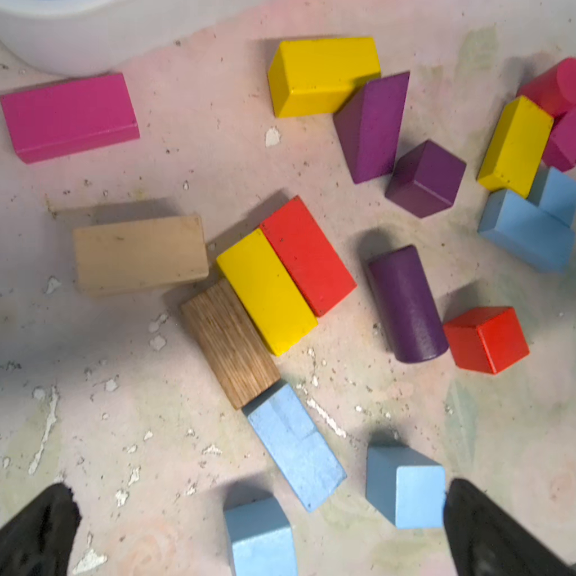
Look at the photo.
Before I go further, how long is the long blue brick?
Taking its longest dimension, the long blue brick measures about 6.3 cm.

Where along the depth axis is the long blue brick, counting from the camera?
From the lens, the long blue brick is about 19.9 cm away.

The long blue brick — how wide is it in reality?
Width-wise, the long blue brick comes in at 2.8 cm.

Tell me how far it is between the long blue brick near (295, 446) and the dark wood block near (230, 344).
Measured point to point, the long blue brick and the dark wood block are 6.1 cm apart.

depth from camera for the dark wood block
Relative to the camera, the dark wood block sits at a depth of 19.4 cm.

